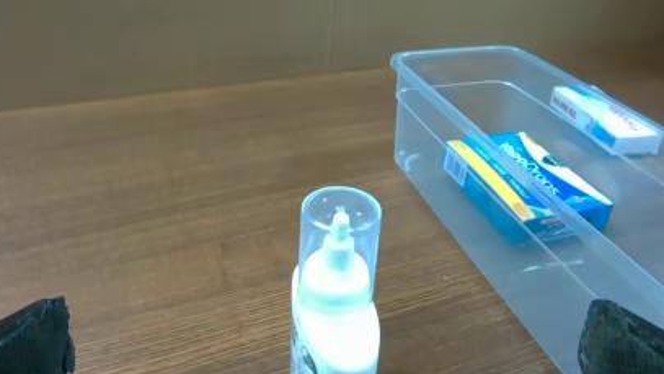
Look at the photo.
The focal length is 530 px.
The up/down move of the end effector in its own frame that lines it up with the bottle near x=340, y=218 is 37 mm down.
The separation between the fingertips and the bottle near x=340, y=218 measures 95 mm.
